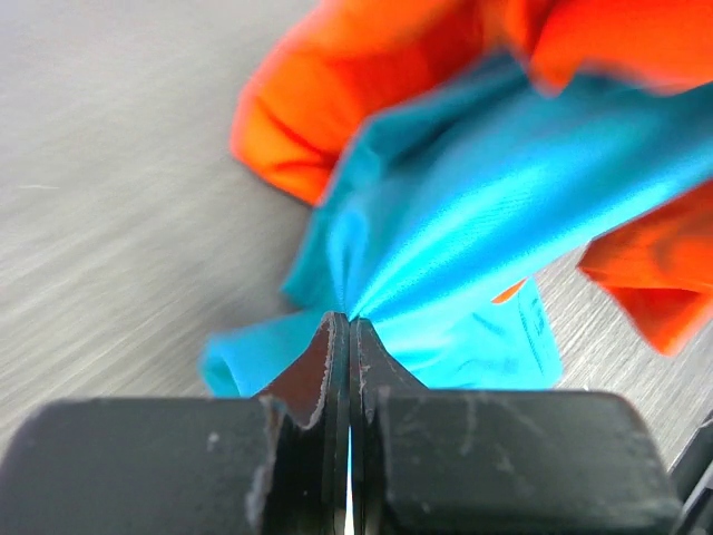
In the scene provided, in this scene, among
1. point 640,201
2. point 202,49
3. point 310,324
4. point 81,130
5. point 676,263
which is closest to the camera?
point 640,201

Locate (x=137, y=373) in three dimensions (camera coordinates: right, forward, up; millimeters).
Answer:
(-133, 262, -63)

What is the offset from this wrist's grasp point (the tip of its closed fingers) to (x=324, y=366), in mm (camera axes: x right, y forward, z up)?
(-4, -55, -2)

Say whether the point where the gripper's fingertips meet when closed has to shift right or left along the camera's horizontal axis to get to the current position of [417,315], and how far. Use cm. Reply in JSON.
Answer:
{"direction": "right", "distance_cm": 2.4}

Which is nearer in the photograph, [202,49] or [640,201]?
[640,201]

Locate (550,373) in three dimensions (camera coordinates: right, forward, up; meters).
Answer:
(0.147, 0.331, -0.079)

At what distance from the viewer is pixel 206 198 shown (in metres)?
0.30

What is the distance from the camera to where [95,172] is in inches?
11.03

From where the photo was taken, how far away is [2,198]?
0.26m

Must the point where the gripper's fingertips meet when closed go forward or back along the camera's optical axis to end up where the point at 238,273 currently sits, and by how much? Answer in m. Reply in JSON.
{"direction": "forward", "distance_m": 0.143}

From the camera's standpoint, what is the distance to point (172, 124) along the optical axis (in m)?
0.30

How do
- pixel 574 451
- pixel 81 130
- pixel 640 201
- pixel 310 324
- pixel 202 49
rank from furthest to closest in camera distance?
1. pixel 202 49
2. pixel 81 130
3. pixel 310 324
4. pixel 640 201
5. pixel 574 451

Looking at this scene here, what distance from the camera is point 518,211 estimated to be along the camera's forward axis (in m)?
0.15

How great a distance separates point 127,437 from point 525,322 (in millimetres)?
335

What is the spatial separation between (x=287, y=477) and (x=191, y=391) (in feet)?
0.83

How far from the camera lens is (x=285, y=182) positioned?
0.30m

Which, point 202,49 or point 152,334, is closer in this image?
point 152,334

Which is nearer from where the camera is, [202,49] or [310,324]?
[310,324]

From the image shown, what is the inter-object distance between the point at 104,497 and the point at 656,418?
43.9cm

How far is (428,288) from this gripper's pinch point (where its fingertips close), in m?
0.03

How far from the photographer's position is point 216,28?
0.33 meters

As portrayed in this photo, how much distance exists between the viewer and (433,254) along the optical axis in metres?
0.15

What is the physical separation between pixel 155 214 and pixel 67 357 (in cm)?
10.0

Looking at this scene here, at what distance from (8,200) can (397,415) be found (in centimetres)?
31.9

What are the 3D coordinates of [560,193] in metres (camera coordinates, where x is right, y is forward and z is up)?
(0.070, 0.149, 0.026)

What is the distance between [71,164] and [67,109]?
1.52 inches

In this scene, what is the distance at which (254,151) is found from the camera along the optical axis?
289 mm
